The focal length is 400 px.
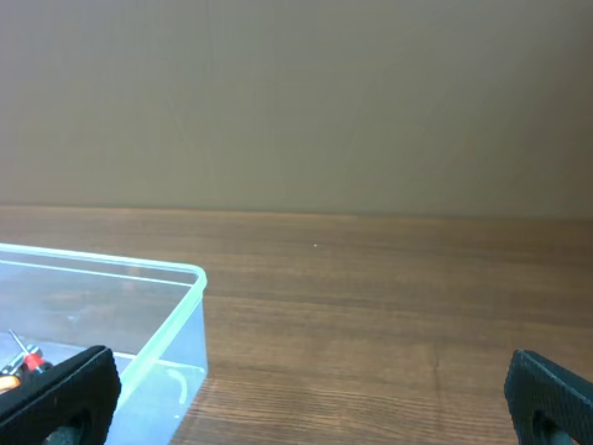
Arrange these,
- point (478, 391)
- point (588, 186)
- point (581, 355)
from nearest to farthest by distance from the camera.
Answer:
point (478, 391) → point (581, 355) → point (588, 186)

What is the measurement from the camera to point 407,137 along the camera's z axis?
580mm

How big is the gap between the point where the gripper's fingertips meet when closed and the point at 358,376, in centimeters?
26.4

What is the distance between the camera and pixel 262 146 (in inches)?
24.38

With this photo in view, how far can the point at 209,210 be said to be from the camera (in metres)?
0.67

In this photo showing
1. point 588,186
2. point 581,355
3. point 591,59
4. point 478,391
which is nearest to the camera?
point 478,391

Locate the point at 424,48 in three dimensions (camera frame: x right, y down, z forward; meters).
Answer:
(0.171, -0.232, 0.526)

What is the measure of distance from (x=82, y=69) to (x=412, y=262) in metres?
0.55

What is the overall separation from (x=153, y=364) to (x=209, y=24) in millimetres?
482

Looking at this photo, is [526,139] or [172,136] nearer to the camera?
[526,139]

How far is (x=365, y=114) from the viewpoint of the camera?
0.57 m

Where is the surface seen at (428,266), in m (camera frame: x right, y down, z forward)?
(0.163, 0.054, 0.490)

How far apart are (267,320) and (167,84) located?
1.291ft

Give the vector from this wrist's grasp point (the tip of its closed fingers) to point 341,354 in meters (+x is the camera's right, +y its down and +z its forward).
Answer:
(0.037, 0.085, 0.267)

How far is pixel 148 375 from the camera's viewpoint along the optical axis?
23.0 cm

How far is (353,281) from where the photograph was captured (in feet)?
1.53

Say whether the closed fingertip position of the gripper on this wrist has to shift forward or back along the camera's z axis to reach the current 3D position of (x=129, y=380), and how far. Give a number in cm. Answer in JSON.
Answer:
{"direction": "forward", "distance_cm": 11.5}

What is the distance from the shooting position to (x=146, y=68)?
0.59m

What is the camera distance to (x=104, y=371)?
0.298 feet

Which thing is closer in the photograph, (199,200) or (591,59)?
(591,59)

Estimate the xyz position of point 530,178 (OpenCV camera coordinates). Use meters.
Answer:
(0.349, -0.065, 0.579)

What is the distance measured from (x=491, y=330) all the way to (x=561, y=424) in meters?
0.34

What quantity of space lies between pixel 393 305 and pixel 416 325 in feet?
0.12

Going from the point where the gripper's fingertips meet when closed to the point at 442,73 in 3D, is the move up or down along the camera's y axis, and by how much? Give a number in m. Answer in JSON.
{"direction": "up", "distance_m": 0.238}

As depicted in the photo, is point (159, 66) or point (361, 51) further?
point (159, 66)

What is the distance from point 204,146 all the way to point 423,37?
1.160ft

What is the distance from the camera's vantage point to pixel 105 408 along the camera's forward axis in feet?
0.30
